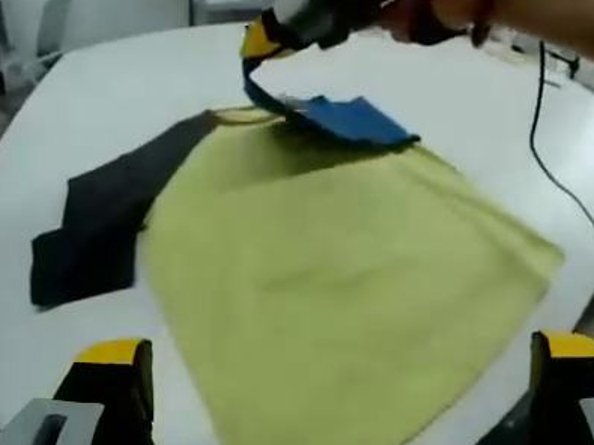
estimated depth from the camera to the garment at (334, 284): 24.2 centimeters
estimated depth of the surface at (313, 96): 47.8 centimeters
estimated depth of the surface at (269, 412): 17.2 centimeters
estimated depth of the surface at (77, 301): 21.1 centimeters
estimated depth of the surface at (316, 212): 29.7 centimeters
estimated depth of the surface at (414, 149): 39.1 centimeters
